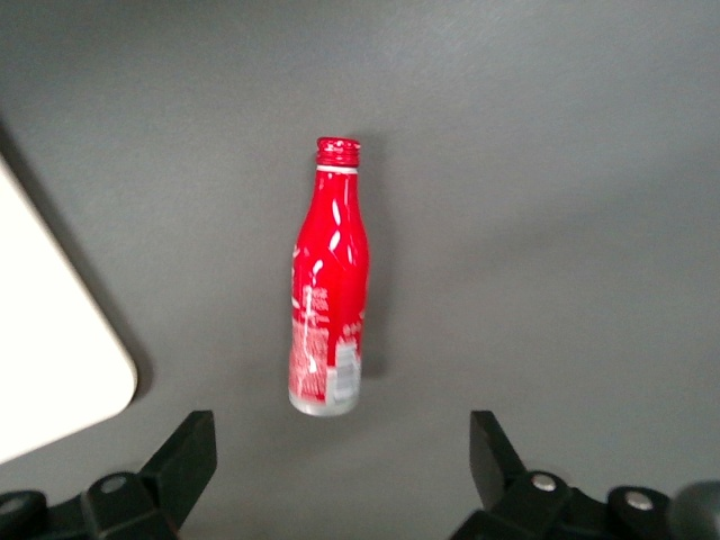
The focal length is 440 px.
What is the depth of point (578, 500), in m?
0.096
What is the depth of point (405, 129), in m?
0.297
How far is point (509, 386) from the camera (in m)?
0.344
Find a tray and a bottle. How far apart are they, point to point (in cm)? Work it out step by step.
Tray: pixel (45, 338), depth ~ 33.2 cm
Bottle: pixel (330, 295), depth ~ 27.5 cm
Difference across the image ~ 22.8 cm
Depth difference = 33.2 - 27.5 = 5.7 cm
Distance = sqrt(difference across the image**2 + depth difference**2) = sqrt(22.8**2 + 5.7**2) = 23.5 cm
